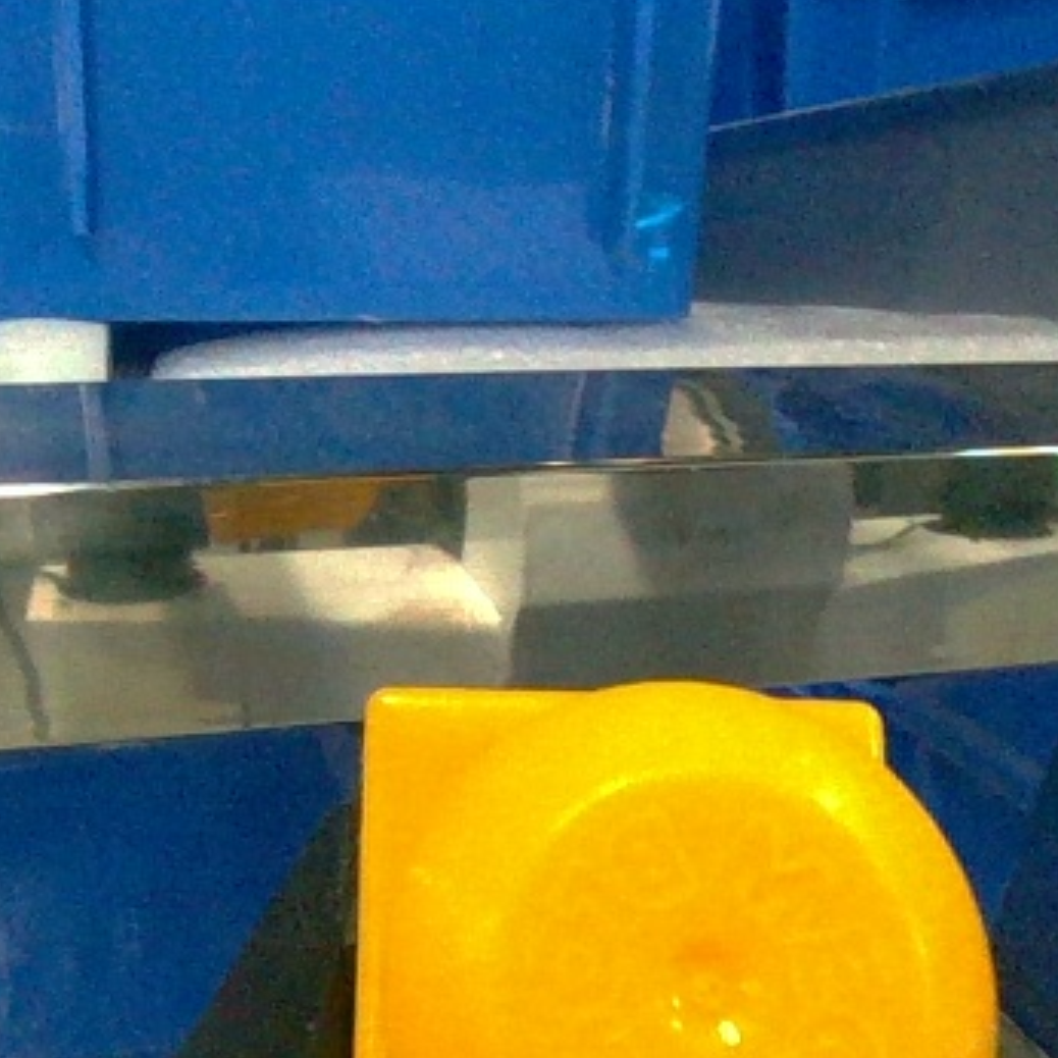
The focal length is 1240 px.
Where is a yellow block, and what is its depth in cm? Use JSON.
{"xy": [662, 995], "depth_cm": 6.0}
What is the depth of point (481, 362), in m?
0.214
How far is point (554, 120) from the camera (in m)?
0.227
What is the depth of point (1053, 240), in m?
0.285
